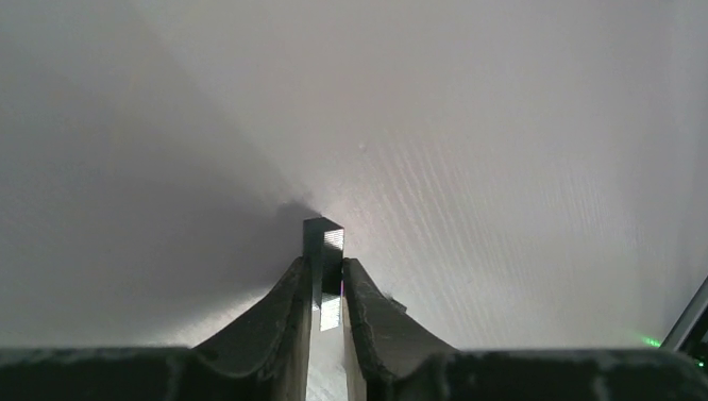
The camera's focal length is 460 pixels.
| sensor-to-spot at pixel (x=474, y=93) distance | 18.2 cm |
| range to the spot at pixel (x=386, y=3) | 14.5 cm |
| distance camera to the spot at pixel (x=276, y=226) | 14.1 cm |
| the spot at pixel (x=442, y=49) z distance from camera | 16.5 cm |
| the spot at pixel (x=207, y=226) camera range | 12.7 cm |
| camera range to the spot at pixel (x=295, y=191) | 14.2 cm |
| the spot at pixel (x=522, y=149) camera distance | 21.2 cm |
